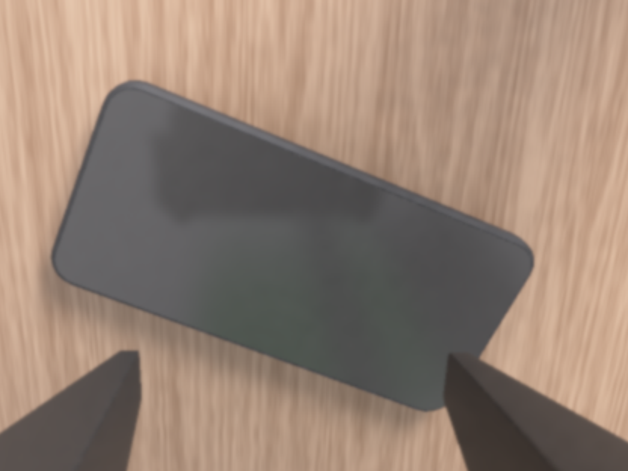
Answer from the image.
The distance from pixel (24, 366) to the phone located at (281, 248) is 0.11 metres.
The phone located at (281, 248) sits 0.20 metres from the camera.
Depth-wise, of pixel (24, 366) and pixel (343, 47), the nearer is pixel (343, 47).
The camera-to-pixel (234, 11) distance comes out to 0.18 metres.
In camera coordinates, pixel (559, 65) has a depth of 0.19 metres.
